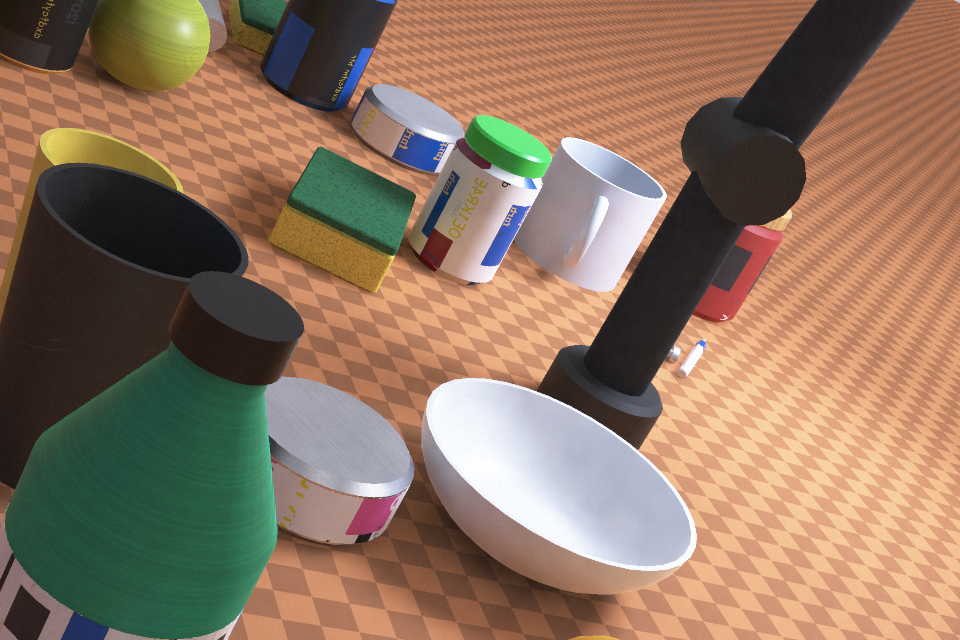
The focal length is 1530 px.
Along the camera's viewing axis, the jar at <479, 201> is 0.969 m out.
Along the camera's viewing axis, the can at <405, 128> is 1.131 m out.
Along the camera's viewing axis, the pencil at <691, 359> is 1.061 m out.
